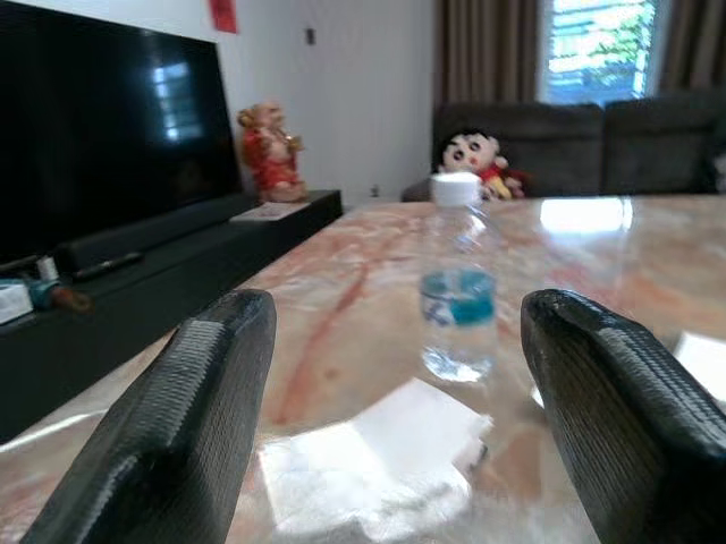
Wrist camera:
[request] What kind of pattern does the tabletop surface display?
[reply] A marbled, veined pattern
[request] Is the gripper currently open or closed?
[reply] The gripper is open, with a clear gap between its two fingers.
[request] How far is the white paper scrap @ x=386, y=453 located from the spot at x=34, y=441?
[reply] around 0.212 m
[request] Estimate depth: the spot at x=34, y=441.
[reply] around 0.270 m
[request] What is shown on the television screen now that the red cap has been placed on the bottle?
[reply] The bottle's cap is white, not red.
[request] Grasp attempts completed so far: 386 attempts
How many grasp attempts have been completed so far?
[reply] 386 attempts
